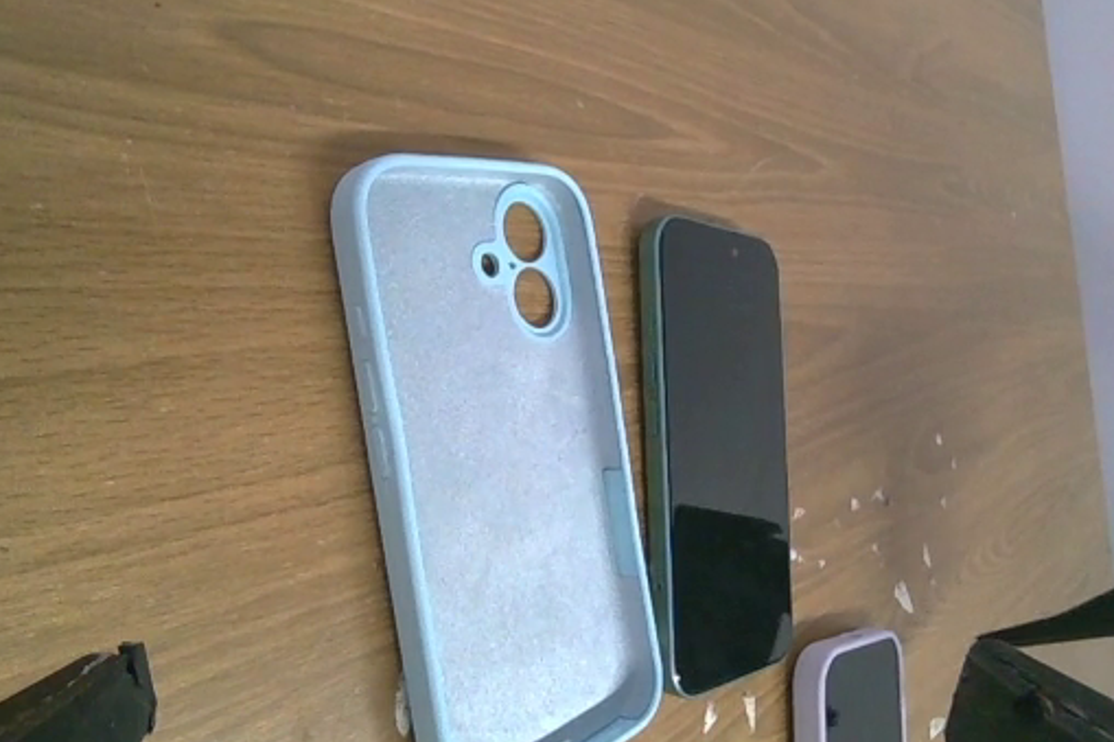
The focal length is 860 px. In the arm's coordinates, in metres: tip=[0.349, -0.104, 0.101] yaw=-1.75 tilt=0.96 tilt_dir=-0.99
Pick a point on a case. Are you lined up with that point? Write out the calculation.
Case: pixel (491, 412)
Spot straight below the gripper: (196, 636)
Gap right in the picture ≈ 0.069 m
Gap up in the picture ≈ 0.047 m
Picture right, in the arm's axes = (cos(yaw), sin(yaw)) = (cos(-1.75), sin(-1.75)) = (-0.178, -0.984)
Picture up, in the arm's axes = (-sin(yaw), cos(yaw)) = (0.984, -0.178)
Move = gap right × picture right + gap up × picture up = 0.069 × (-0.178, -0.984) + 0.047 × (0.984, -0.178) = (0.034, -0.076) m
Goal = tip + move = (0.349, -0.104) + (0.034, -0.076) = (0.383, -0.180) m
Length of the move = √(0.034² + (-0.076)²) = 0.083 m
Lined up (within 0.02 m)? 0.083 ≥ 0.02, so no
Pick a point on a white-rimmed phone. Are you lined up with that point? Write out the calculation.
White-rimmed phone: pixel (852, 714)
Spot straight below the gripper: (196, 636)
Gap right in the picture ≈ 0.245 m
Gap up in the picture ≈ -0.052 m
Picture right, in the arm's axes = (cos(yaw), sin(yaw)) = (cos(-1.75), sin(-1.75)) = (-0.178, -0.984)
Picture up, in the arm's axes = (-sin(yaw), cos(yaw)) = (0.984, -0.178)
Move = gap right × picture right + gap up × picture up = 0.245 × (-0.178, -0.984) + (-0.052) × (0.984, -0.178) = (-0.095, -0.232) m
Goal = tip + move = (0.349, -0.104) + (-0.095, -0.232) = (0.254, -0.336) m
Length of the move = √((-0.095)² + (-0.232)²) = 0.251 m
Lined up (within 0.02 m)? 0.251 ≥ 0.02, so no
